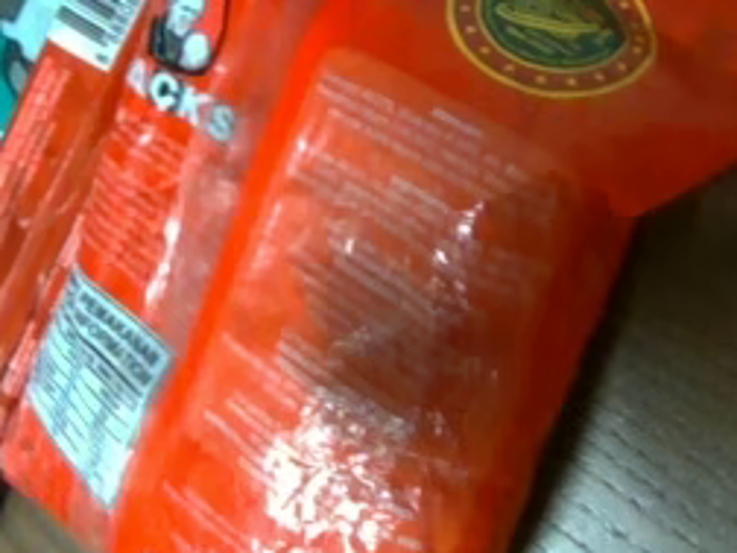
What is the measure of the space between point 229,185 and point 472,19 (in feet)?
0.143

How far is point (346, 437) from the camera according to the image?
0.436 feet

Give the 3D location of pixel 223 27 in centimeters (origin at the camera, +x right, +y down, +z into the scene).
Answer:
(-2.2, -3.8, 14.5)

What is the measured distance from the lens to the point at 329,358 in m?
0.133

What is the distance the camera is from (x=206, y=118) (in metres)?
0.147

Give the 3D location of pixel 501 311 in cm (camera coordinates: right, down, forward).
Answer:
(1.7, 0.5, 12.4)

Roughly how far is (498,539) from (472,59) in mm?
70

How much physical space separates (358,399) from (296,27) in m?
0.054

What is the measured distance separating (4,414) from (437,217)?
115 millimetres

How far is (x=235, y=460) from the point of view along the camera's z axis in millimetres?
142

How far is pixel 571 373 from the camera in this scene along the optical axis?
14.1cm

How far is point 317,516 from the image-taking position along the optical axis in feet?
0.448

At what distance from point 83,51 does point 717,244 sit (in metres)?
0.115

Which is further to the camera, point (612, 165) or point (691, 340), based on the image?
point (691, 340)

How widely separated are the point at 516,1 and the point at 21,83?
0.348ft

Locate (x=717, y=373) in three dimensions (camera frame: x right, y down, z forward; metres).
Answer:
(0.053, 0.015, 0.145)

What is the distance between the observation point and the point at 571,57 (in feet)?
0.410

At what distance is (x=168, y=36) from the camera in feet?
0.503

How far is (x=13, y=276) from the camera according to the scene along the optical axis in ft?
0.609
